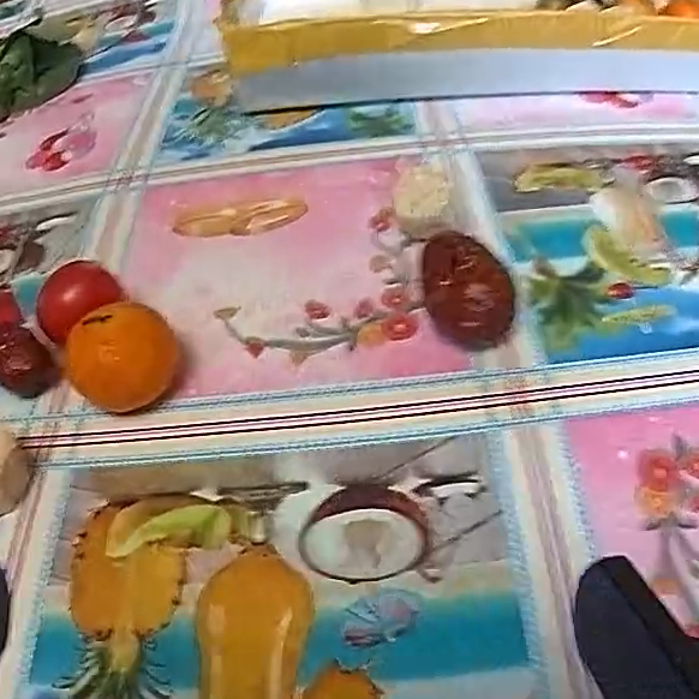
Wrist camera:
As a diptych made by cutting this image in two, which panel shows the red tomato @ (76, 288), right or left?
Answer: left
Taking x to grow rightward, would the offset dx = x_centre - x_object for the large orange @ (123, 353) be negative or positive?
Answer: positive
